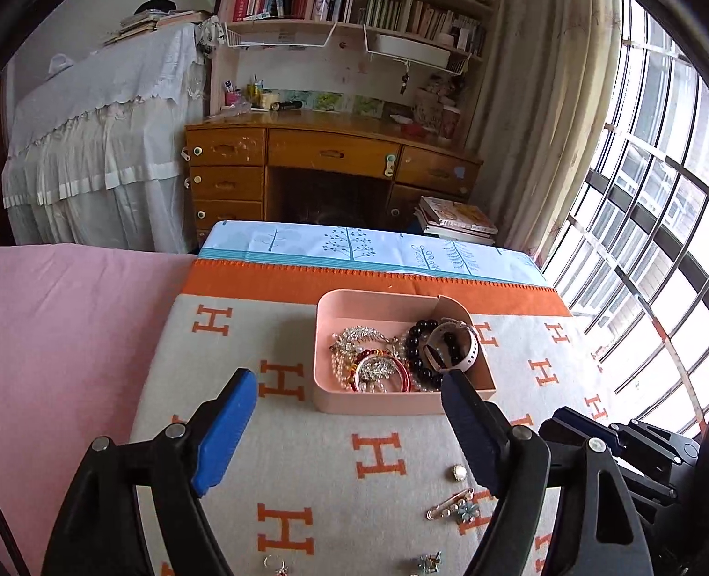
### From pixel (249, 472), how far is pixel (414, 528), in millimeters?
around 152 mm

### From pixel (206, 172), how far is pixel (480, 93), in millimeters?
around 1233 mm

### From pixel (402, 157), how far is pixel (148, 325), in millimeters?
around 980 mm

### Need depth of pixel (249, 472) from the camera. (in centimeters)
around 19.9 cm

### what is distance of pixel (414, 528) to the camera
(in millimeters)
around 180 mm

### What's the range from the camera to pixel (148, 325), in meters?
around 0.423 m

